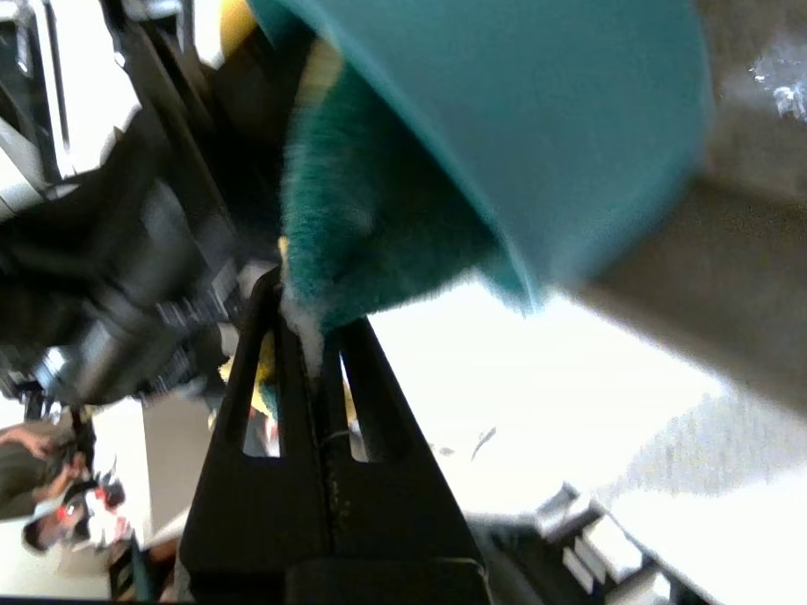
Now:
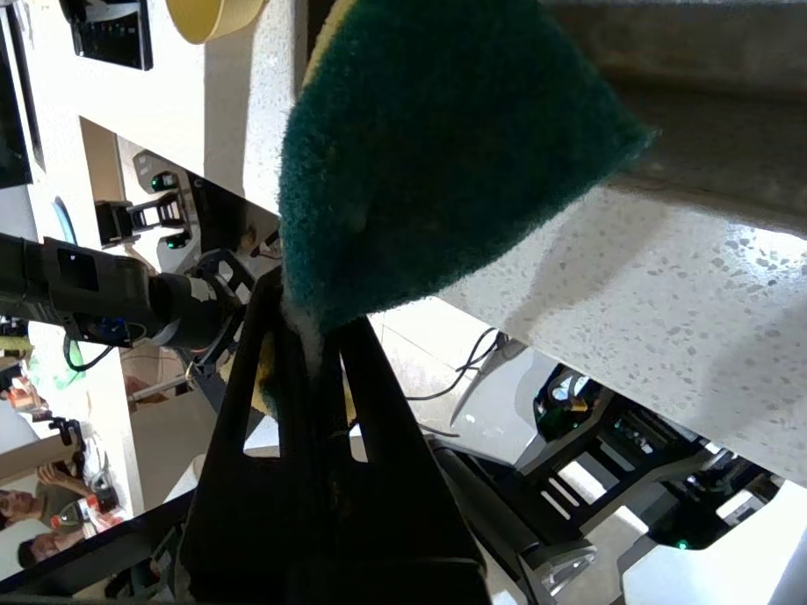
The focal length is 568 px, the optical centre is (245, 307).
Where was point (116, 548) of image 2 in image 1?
out of view
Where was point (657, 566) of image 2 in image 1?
out of view
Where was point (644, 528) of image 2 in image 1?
[668, 599]
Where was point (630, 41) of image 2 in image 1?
[748, 150]
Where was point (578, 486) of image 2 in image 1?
[604, 556]
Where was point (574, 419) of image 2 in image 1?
hidden
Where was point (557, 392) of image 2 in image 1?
hidden
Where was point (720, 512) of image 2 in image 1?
hidden
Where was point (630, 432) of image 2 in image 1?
hidden
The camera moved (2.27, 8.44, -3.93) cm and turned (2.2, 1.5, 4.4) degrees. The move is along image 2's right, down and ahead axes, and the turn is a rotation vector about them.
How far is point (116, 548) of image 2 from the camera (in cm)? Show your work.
In image 1: out of view, so can't triangulate
Depth ~ 31.9 cm
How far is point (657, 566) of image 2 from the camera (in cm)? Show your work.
In image 1: out of view, so can't triangulate
Depth ~ 93.9 cm
